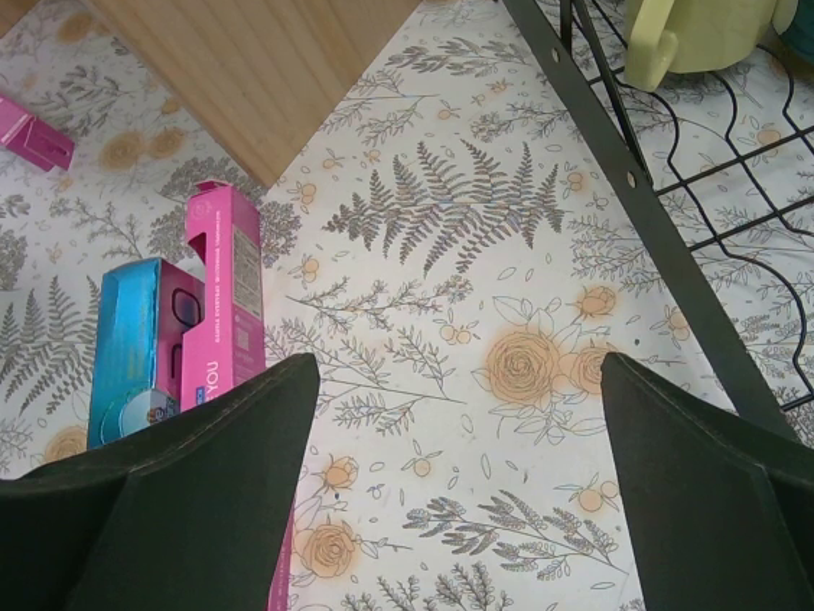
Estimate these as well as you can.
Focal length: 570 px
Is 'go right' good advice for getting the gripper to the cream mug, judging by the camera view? yes
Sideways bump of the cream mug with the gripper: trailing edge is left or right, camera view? left
